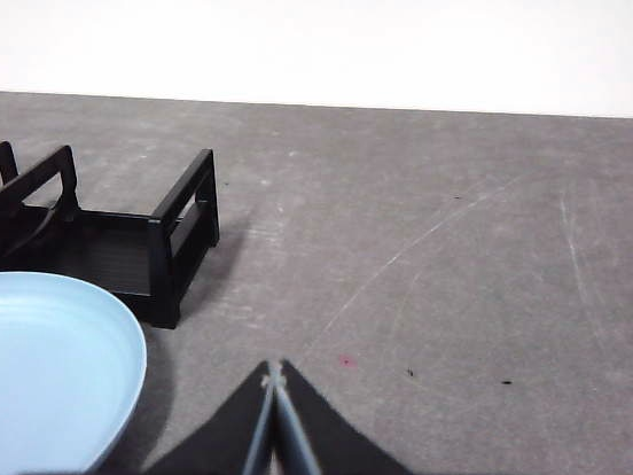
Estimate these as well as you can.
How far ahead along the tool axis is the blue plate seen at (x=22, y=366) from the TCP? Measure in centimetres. 15.0 centimetres along the approach axis.
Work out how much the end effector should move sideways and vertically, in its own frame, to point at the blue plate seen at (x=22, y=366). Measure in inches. Move the gripper 5.8 inches left and 3.5 inches down.
